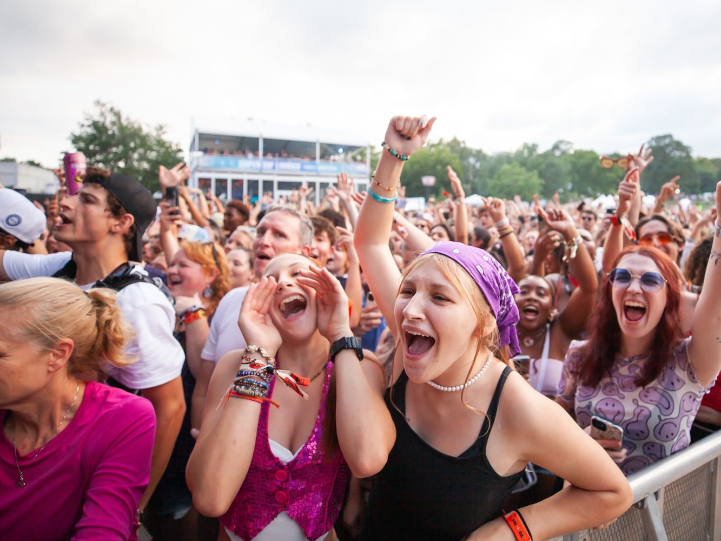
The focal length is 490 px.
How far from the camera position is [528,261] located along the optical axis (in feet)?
17.9

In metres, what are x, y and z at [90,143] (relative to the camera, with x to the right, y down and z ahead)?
(-23.43, -11.06, 42.25)

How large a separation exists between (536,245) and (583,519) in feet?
9.35

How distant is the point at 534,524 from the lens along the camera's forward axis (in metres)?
1.59

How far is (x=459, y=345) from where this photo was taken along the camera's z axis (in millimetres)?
1556

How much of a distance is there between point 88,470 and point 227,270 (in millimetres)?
2473

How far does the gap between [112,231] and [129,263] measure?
20cm

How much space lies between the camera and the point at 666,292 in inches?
93.7

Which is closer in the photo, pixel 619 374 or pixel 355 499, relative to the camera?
pixel 355 499

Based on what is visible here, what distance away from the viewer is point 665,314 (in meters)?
2.38

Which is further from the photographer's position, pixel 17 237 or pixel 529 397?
pixel 17 237

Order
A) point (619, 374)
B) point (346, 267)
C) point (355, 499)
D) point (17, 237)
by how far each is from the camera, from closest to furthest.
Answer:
point (355, 499) < point (619, 374) < point (17, 237) < point (346, 267)

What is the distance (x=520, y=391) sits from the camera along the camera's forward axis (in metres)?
1.58

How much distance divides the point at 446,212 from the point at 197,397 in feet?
41.7

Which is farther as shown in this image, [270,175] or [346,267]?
[270,175]

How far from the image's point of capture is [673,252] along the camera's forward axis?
4.08 m

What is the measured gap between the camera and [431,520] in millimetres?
1602

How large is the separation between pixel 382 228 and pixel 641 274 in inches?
53.5

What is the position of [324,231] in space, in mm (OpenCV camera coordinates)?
(-315, -342, 4287)

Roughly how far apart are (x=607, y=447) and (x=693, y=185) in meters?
83.1

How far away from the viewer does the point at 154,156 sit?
44254 mm

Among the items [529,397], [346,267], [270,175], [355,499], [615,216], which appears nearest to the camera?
[529,397]

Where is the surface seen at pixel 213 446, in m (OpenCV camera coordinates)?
(-0.47, 0.57, 1.57)
